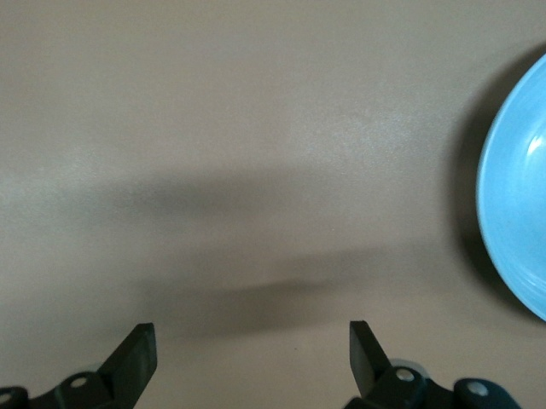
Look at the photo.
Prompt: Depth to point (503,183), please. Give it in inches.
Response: 8.0

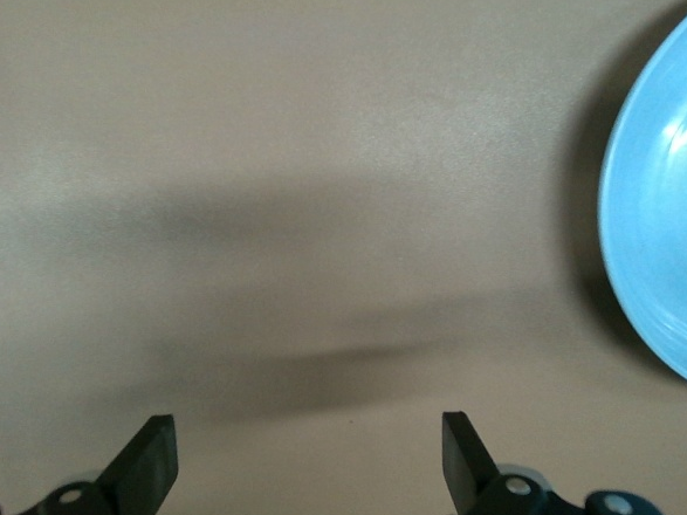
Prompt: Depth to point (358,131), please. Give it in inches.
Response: 8.3

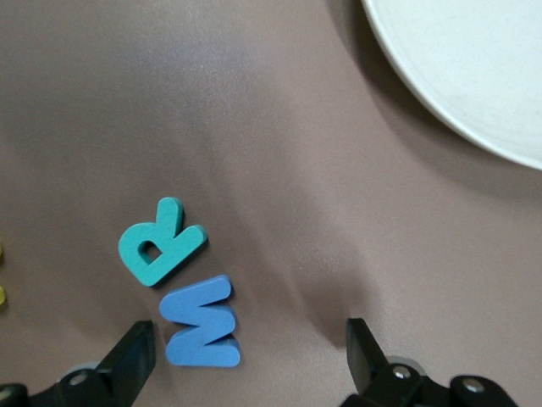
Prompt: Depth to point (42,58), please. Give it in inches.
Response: 5.7

